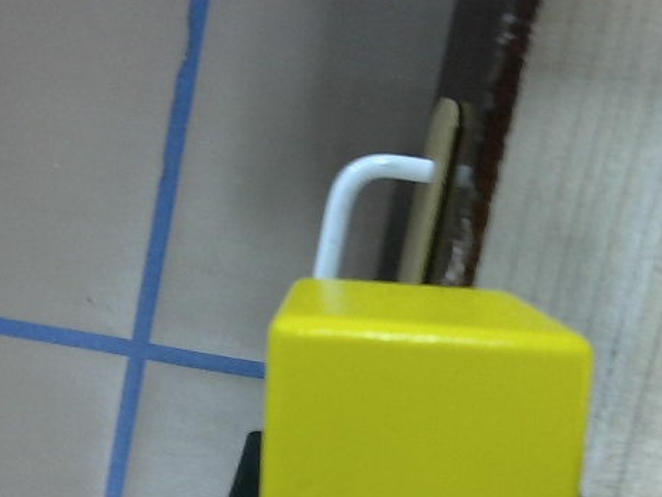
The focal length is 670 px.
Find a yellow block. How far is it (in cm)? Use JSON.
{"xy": [424, 432], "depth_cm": 11.3}
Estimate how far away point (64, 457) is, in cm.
39.0
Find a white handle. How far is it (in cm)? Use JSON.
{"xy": [373, 167], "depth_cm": 21.1}
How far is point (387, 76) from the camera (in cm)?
36.4
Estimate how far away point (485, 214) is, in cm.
18.1
